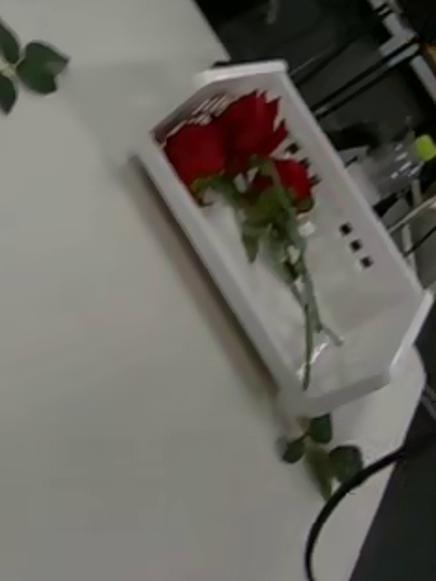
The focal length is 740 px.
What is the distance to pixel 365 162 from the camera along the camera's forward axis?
1060mm

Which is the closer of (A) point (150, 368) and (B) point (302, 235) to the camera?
(A) point (150, 368)

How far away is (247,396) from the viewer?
0.773 meters

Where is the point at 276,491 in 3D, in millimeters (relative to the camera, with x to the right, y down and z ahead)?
(53, 189, 739)

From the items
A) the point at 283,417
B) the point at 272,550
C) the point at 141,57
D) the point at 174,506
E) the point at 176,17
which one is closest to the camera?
the point at 174,506

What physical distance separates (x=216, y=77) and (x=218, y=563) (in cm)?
46.9

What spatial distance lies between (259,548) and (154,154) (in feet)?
1.270

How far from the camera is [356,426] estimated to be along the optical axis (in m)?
0.920

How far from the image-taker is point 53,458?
1.781 feet

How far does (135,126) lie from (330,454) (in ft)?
1.371

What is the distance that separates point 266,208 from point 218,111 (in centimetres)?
13.3

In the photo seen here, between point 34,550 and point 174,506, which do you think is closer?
point 34,550

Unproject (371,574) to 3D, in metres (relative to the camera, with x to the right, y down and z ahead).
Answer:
(0.436, 0.813, 2.306)

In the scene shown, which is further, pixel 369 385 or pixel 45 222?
pixel 369 385

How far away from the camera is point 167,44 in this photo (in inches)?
39.16

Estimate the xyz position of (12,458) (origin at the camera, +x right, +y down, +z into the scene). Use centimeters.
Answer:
(-14.3, 11.6, 51.4)

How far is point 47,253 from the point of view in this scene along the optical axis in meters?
0.626

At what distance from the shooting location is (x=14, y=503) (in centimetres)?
50.1

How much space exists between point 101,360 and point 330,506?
0.307 m

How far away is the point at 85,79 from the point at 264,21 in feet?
9.160

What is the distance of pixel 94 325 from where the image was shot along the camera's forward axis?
2.089 feet

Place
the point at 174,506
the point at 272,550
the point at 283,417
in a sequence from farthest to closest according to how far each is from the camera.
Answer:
1. the point at 283,417
2. the point at 272,550
3. the point at 174,506

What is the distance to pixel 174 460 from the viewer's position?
645mm
